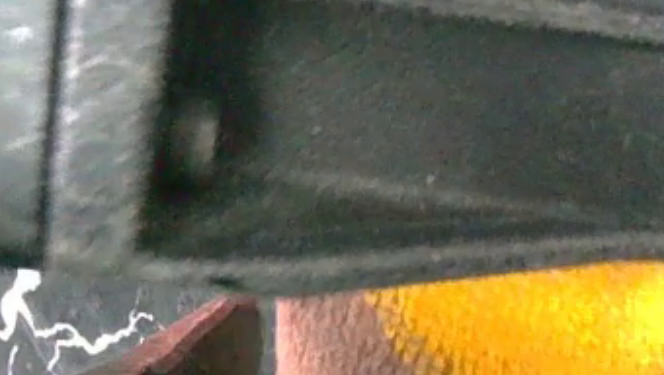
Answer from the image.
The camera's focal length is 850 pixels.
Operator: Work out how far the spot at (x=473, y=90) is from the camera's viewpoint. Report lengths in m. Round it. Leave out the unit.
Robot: 0.07
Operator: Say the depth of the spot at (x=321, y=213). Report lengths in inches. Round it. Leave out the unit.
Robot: 3
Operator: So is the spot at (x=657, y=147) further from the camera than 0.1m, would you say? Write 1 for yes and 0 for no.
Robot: 0
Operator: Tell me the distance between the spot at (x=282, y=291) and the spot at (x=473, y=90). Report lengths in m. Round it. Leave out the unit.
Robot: 0.02
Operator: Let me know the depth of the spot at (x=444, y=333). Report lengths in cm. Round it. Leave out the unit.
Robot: 9
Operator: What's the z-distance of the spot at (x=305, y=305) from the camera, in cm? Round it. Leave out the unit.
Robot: 10
